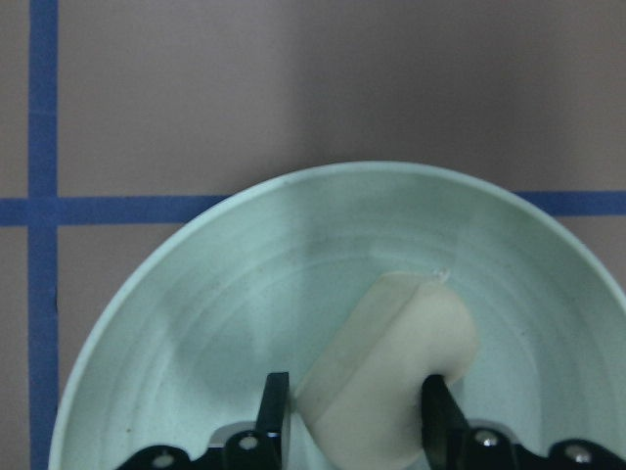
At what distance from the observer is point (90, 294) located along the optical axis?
158mm

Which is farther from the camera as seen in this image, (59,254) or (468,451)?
(59,254)

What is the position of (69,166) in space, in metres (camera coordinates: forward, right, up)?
(0.158, -0.087, 0.024)

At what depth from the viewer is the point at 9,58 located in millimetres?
157

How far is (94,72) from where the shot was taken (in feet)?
0.523

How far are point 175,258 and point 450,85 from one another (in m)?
0.118

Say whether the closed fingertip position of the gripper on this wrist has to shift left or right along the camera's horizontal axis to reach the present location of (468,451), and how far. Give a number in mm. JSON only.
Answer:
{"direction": "right", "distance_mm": 24}

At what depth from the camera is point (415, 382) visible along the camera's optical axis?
0.455ft

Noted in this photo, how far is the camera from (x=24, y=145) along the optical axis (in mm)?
157

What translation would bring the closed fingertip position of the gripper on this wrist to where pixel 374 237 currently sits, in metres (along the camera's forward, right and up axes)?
(0.000, 0.008, 0.057)

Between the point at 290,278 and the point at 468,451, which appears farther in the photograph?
the point at 290,278

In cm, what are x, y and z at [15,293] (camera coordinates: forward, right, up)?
(15.5, -10.4, -2.0)

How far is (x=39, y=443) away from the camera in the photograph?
6.10 inches

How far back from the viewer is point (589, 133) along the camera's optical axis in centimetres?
17.6

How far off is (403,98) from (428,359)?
95mm

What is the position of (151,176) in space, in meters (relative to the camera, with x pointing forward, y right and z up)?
(0.160, -0.059, 0.020)

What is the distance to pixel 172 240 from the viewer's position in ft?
0.462

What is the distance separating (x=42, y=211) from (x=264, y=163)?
79mm

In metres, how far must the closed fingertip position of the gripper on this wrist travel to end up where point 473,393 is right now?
0.046

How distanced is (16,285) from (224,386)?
0.261 ft

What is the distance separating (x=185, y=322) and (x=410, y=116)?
0.110 m

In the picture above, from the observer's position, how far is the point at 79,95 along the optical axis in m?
0.159

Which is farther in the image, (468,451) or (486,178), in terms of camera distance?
(486,178)
